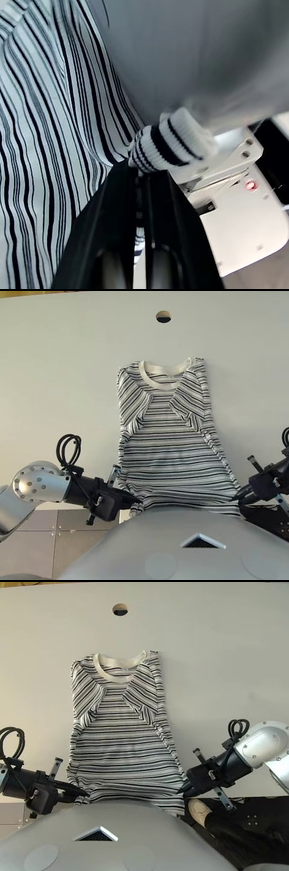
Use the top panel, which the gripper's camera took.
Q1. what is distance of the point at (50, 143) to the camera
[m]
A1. The point at (50, 143) sits about 0.175 m away.

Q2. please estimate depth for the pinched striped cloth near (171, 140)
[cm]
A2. 6.7 cm, roughly.

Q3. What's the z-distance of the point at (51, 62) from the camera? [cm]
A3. That's 19.1 cm.

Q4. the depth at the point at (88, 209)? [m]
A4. Looks like 0.062 m.

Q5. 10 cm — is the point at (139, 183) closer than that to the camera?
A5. yes

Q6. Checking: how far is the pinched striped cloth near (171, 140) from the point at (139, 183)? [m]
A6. roughly 0.021 m

